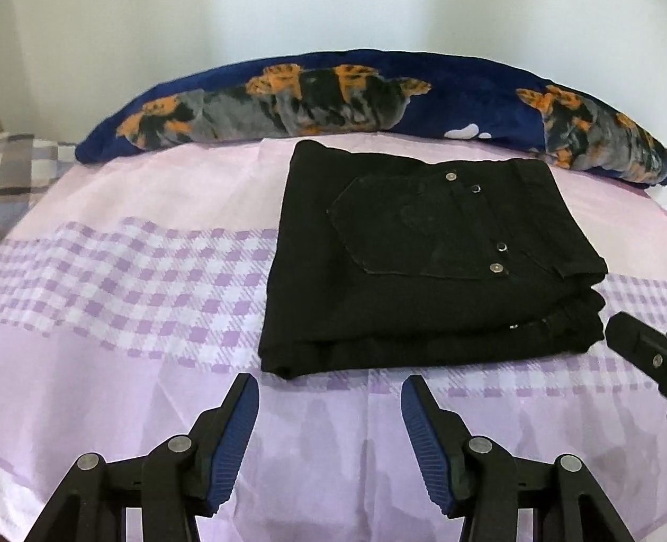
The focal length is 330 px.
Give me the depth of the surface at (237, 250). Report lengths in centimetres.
27.6 cm
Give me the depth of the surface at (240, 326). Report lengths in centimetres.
22.3 cm
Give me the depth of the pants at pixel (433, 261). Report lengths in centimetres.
23.2 cm
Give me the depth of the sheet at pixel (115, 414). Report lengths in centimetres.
16.7 cm
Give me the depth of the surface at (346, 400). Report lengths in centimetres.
18.7 cm
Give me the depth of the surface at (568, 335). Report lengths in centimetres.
19.6 cm
